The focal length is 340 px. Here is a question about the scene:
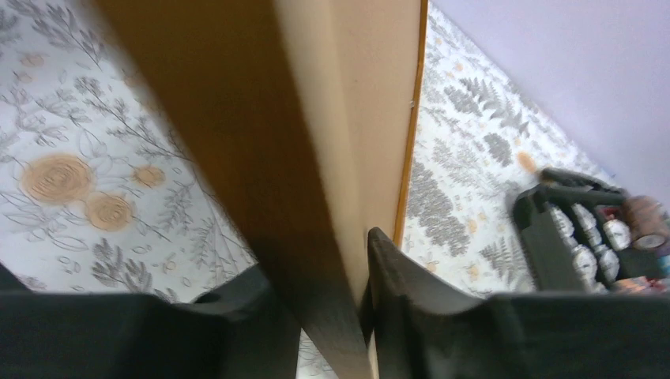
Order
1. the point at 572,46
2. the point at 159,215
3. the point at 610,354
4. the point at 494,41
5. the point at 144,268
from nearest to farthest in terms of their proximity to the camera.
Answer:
the point at 610,354 → the point at 144,268 → the point at 159,215 → the point at 572,46 → the point at 494,41

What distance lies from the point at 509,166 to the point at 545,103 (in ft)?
0.761

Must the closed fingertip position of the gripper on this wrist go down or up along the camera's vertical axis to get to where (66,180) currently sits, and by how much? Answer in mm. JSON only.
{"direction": "up", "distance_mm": 27}

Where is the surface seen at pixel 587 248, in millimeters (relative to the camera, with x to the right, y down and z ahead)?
(299, 66, 406)

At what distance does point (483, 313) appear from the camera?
0.110 ft

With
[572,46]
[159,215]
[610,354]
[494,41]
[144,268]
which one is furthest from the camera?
[494,41]

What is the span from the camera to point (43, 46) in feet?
0.892

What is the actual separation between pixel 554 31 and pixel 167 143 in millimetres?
619

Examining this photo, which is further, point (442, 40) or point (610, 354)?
point (442, 40)

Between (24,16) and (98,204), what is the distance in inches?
6.97

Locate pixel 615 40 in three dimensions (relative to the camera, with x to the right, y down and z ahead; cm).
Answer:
(43.5, -24.0, 53.1)

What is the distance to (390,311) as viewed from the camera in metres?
0.066

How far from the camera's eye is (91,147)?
0.255 metres

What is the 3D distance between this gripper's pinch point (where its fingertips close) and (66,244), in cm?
19.2

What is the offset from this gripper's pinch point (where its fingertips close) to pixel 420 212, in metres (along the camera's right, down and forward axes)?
(0.092, 0.002, 0.230)

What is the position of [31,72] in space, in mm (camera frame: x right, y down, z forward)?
(-235, -93, 259)

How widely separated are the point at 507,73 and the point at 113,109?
643 millimetres

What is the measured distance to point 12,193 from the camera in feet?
0.723

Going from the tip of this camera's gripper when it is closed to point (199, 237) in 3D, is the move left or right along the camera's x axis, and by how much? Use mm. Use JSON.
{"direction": "left", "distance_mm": 105}

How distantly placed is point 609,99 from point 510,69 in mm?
170

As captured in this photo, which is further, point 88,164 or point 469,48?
point 469,48

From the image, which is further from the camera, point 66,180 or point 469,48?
point 469,48

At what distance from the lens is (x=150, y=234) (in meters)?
0.247

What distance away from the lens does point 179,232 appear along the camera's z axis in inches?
10.09

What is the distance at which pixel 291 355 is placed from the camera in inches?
3.59

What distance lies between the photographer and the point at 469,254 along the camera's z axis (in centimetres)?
38.5
